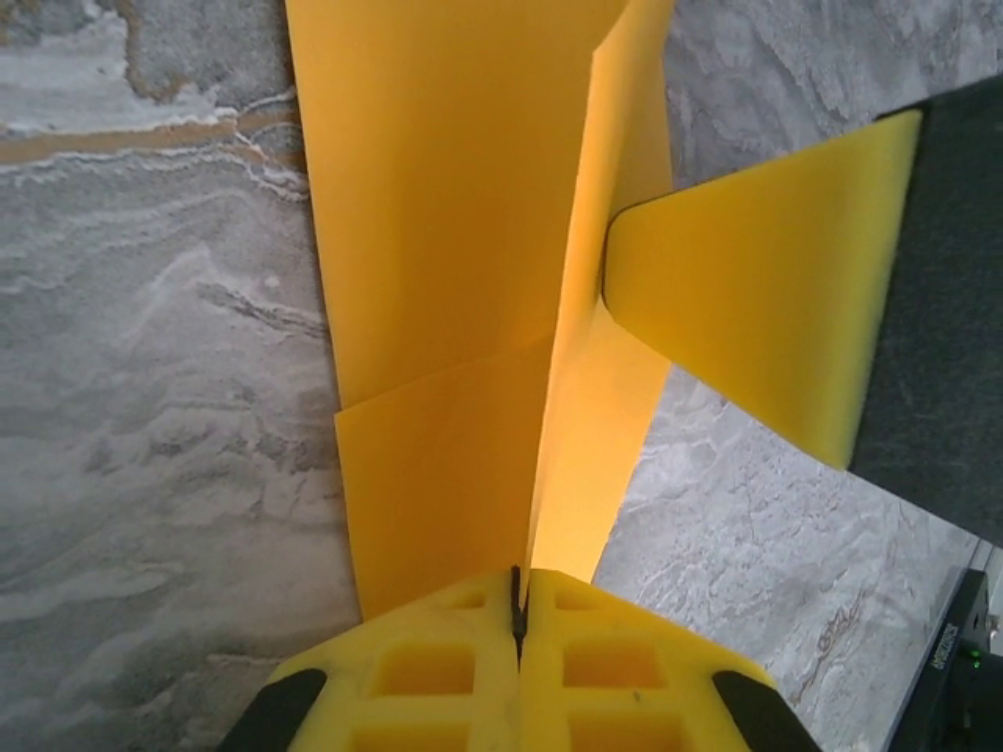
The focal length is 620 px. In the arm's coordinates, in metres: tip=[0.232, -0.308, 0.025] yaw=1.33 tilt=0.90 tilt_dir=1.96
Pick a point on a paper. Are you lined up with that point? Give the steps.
Paper: pixel (441, 314)
Going straight down, the gripper lands at: (463, 590)
Offset right in the picture ~ -0.010 m
Offset up in the picture ~ 0.045 m
Picture right, in the arm's axes = (cos(yaw), sin(yaw)) = (cos(1.33), sin(1.33)) = (0.238, 0.971)
Picture up, in the arm's axes = (-sin(yaw), cos(yaw)) = (-0.971, 0.238)
Move = offset right * picture right + offset up * picture up = -0.010 * (0.238, 0.971) + 0.045 * (-0.971, 0.238) = (-0.046, 0.001) m
Target = tip + move = (0.232, -0.308) + (-0.046, 0.001) = (0.186, -0.307) m
Length of the move = sqrt((-0.046)**2 + 0.001**2) = 0.046 m
Lined up (within 0.02 m)? 0.046 >= 0.02, so no
